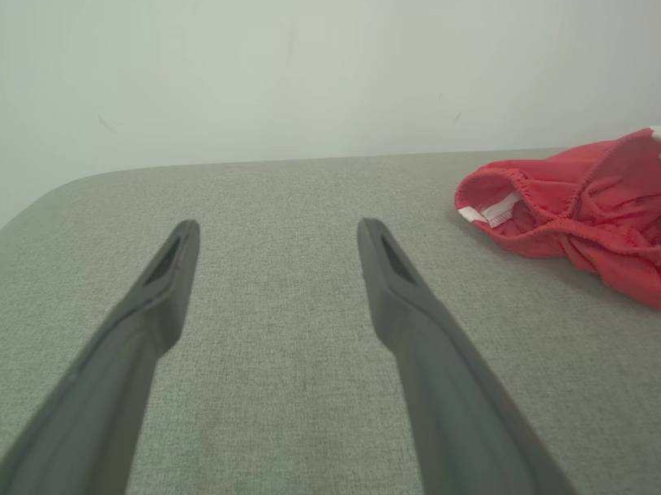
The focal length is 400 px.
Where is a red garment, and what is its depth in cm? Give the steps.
Pixel: (639, 204)
Edges: (608, 141), (644, 303)
Size in the image = sqrt((644 - 608)^2 + (303 - 141)^2) = 166 px
Physical size: about 10.5 cm
Distance from the camera = focal length * physical size / size in the image = 400 * 10.5 / 166 = 25.3 cm
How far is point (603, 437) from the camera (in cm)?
18.5
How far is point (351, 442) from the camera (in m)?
0.19
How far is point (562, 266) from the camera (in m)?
0.28
